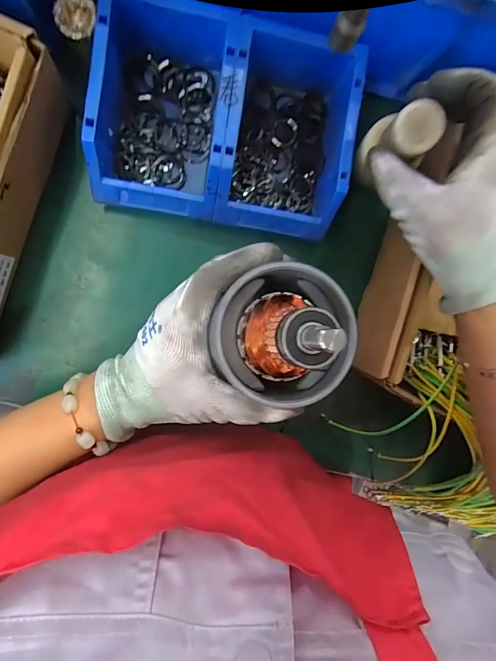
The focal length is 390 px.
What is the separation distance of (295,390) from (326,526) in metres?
0.079

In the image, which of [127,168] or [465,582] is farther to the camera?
[127,168]

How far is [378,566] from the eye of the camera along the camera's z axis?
0.683 ft

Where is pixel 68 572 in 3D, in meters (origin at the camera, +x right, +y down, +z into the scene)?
(-0.081, 0.110, 0.177)

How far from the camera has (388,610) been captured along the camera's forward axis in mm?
186

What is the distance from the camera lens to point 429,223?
25.1 centimetres

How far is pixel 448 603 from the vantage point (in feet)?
0.649

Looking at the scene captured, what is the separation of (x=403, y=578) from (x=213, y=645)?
4.05 inches

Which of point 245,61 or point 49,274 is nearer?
point 245,61

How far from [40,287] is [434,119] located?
35.2 centimetres

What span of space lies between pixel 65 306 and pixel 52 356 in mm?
54

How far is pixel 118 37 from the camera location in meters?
0.322

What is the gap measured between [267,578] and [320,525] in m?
0.043

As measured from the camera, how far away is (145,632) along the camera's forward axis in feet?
0.531

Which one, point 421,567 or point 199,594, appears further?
point 421,567

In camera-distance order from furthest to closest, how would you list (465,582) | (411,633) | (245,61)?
(245,61), (465,582), (411,633)

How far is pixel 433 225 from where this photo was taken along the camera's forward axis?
0.821 ft

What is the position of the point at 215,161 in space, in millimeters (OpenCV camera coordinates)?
(-26, -135, 312)

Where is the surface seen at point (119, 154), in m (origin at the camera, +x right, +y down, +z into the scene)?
(-0.119, -0.163, 0.362)

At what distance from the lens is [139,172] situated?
0.369 metres

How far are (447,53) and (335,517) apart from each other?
358mm

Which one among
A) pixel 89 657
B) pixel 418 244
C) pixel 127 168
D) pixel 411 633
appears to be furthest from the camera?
pixel 127 168

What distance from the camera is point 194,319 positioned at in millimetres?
225
